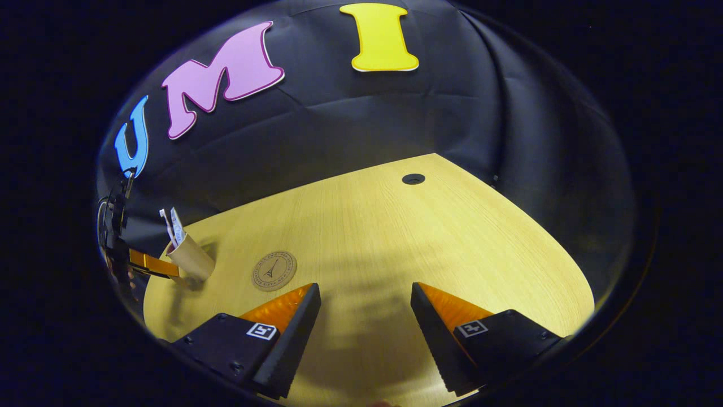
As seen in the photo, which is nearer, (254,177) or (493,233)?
(493,233)

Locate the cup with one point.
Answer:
(191, 257)

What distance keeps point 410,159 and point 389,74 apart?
0.281 metres

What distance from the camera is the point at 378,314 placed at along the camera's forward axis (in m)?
0.170

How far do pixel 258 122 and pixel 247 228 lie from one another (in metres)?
0.296

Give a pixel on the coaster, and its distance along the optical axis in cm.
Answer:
(274,271), 25.9 cm

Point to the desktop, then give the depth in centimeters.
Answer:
(395, 238), 26.9 centimeters

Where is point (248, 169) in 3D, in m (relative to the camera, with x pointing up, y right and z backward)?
(0.122, -0.316, -0.425)

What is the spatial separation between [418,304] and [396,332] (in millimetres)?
65

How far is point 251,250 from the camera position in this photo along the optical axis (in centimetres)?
31.7

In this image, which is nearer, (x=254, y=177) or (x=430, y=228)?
(x=430, y=228)

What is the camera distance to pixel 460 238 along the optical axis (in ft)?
0.765

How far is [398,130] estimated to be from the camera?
43.7 cm

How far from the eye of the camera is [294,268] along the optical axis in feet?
0.845

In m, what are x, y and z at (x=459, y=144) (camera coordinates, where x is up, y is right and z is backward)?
(0.223, 0.300, -0.473)

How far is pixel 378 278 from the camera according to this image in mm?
215

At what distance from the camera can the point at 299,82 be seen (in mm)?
293

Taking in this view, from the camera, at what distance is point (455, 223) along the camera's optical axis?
10.25 inches

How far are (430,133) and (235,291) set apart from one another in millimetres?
620

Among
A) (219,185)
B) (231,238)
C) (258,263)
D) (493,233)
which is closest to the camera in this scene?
(493,233)
